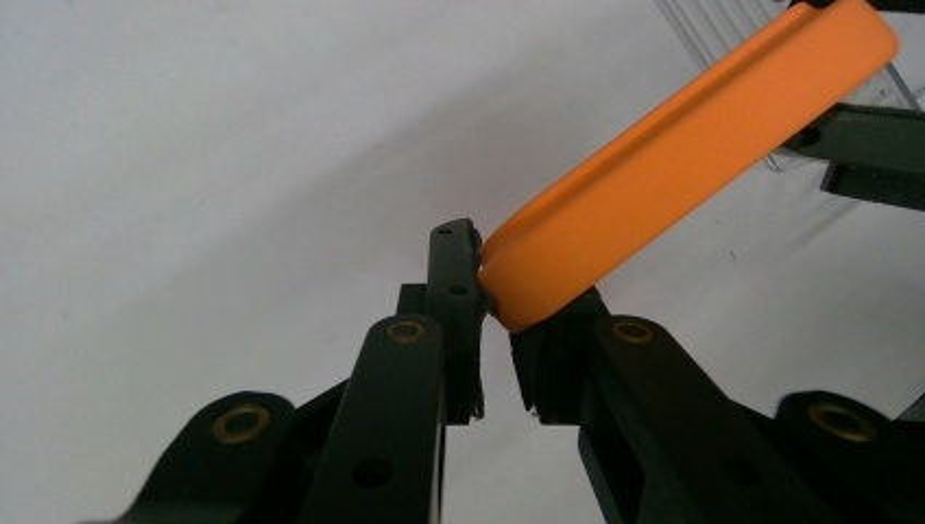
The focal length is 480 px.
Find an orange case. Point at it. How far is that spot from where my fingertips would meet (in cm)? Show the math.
Where the fingertips would meet: pixel (504, 270), depth ~ 11.2 cm
Orange case: pixel (795, 68), depth ~ 7.9 cm
Ahead = object depth - fingertip depth = 7.9 - 11.2 = -3.3 cm
Right of the fingertips ~ 4.6 cm
Down from the fingertips ~ -3.5 cm
Straight-line distance = sqrt(ahead**2 + right**2 + down**2) = sqrt((-3.3)**2 + 4.6**2 + (-3.5)**2) = 6.7 cm
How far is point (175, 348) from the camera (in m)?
0.21
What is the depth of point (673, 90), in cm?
24.5
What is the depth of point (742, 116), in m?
0.08
